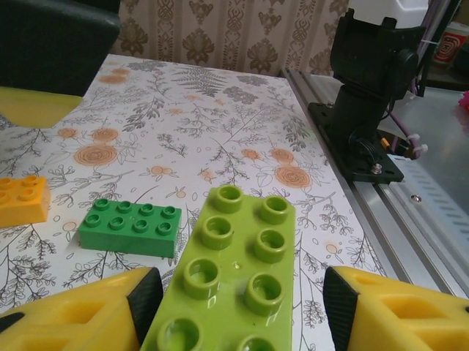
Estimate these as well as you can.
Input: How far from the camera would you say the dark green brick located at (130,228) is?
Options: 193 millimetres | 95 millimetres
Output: 193 millimetres
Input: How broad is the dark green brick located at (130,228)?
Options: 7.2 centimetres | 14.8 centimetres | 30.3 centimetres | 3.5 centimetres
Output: 3.5 centimetres
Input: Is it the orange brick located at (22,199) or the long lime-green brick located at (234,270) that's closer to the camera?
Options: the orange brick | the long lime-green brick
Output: the long lime-green brick
